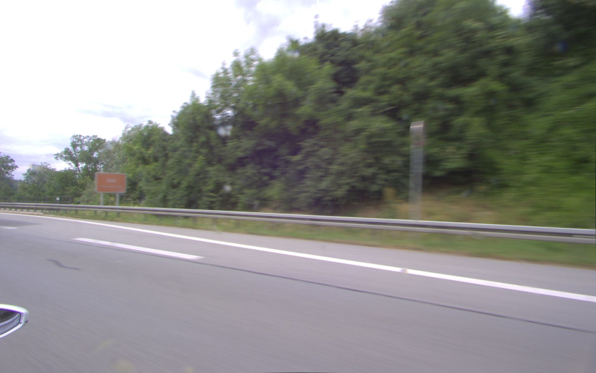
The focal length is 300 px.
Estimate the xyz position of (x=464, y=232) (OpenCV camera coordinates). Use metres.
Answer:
(4.29, 1.00, 7.87)

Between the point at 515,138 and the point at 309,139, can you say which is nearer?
the point at 515,138

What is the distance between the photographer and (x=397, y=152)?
13.7 m

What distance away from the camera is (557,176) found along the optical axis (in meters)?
11.0

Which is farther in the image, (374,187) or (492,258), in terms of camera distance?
(374,187)

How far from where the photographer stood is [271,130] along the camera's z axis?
15.1 meters

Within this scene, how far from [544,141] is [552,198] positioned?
2.53m

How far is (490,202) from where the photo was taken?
11770 millimetres

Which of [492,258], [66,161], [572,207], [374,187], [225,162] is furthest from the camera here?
[66,161]

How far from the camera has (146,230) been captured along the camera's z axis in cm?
1297

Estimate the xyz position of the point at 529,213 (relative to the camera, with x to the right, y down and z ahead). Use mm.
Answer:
(7912, 691, 10434)

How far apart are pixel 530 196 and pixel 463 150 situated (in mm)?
2804

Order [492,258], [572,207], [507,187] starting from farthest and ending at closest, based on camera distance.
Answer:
[507,187]
[572,207]
[492,258]

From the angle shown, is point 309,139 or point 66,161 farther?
point 66,161

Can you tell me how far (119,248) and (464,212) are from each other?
11.8m

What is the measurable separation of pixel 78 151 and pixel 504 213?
76305 mm

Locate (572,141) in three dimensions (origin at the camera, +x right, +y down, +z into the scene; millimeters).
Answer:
(9887, -1740, 10989)

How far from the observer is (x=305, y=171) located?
695 inches

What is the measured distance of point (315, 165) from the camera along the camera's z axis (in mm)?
14538

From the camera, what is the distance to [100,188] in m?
19.7

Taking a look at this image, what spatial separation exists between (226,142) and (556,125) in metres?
16.9

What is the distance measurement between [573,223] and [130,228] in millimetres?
16451

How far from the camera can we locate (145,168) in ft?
77.2
